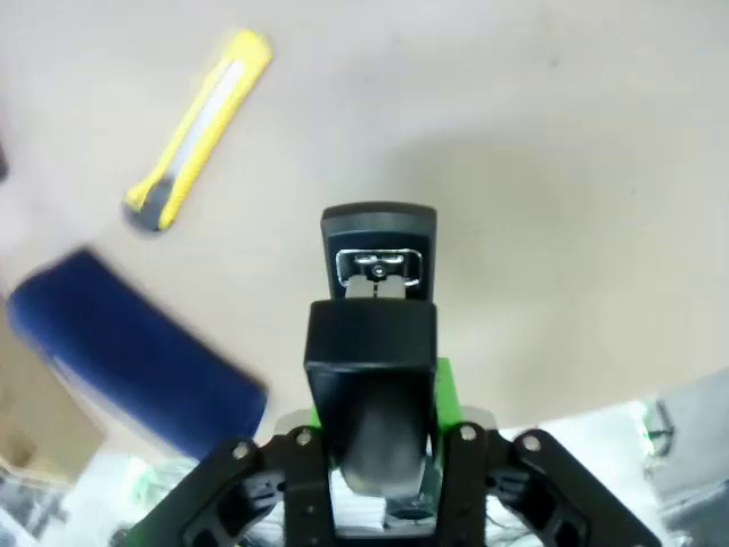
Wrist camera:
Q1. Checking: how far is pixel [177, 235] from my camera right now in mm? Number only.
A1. 247

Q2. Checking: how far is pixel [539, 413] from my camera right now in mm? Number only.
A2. 292

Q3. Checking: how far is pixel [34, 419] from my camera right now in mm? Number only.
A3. 299

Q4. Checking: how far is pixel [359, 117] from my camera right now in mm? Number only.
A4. 201

